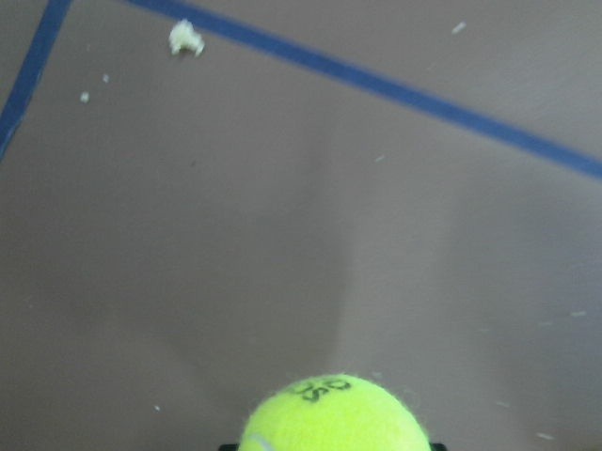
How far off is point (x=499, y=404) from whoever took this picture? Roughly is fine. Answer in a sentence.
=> I'd say 21 centimeters.
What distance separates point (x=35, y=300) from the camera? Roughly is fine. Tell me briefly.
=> 20 centimeters from the camera.
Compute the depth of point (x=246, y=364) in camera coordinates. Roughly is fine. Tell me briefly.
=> Close to 21 centimeters.
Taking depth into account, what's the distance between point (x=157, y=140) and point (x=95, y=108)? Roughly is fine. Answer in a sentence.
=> I get 3 centimeters.
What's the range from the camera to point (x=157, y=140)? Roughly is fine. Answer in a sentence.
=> It's about 21 centimeters away.
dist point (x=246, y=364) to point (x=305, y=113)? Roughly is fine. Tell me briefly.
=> Around 12 centimeters, point to point.
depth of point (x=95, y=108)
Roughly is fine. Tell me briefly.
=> Roughly 21 centimeters from the viewpoint.
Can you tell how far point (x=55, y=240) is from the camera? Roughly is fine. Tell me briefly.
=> 21 centimeters or so.
